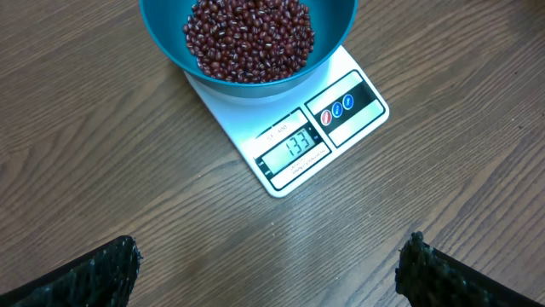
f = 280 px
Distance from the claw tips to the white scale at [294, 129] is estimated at 189 millimetres.
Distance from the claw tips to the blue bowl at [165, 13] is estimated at 227 millimetres.
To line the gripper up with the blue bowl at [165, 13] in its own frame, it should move 92 millimetres left and 78 millimetres up.
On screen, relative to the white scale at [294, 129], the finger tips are lower.
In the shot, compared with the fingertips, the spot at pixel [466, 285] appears lower.
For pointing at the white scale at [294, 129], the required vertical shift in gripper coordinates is down.
